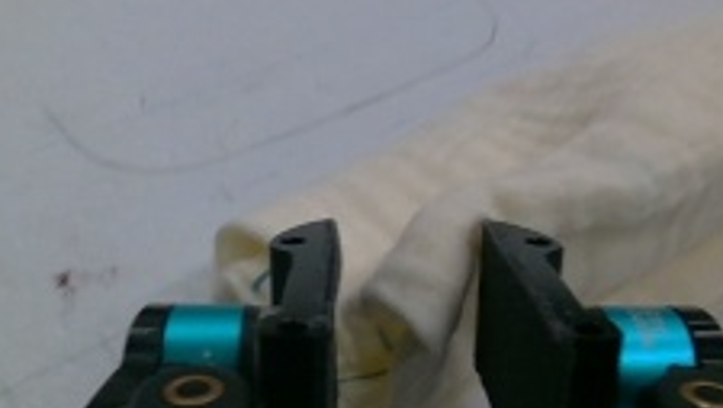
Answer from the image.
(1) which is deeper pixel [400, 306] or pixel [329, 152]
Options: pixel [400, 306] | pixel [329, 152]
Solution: pixel [329, 152]
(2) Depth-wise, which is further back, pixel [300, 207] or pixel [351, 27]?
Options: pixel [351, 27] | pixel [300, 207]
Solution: pixel [351, 27]
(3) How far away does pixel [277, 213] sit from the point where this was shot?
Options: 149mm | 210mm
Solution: 149mm
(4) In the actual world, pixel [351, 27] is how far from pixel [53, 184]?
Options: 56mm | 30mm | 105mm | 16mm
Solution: 105mm
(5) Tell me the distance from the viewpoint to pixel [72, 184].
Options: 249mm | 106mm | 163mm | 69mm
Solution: 163mm
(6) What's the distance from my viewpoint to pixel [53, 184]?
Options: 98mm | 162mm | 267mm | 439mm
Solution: 162mm
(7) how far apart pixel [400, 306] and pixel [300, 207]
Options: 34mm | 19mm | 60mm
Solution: 60mm
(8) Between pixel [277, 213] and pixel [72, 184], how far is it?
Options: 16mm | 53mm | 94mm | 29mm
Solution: 53mm
